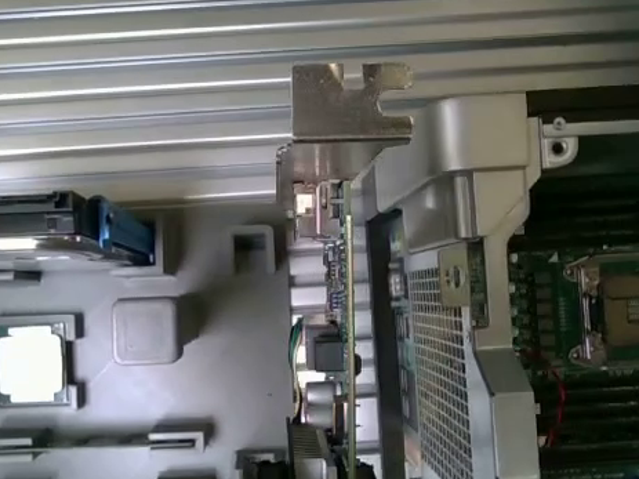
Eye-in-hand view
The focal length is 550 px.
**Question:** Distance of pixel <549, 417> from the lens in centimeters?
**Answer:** 36.4

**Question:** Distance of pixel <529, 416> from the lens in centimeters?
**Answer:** 21.3

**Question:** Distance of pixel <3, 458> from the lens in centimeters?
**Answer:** 32.0

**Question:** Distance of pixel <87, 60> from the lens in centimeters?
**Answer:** 38.0

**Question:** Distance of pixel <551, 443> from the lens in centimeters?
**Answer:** 36.3

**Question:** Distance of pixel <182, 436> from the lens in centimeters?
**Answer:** 33.4

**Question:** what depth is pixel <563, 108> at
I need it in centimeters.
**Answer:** 22.7

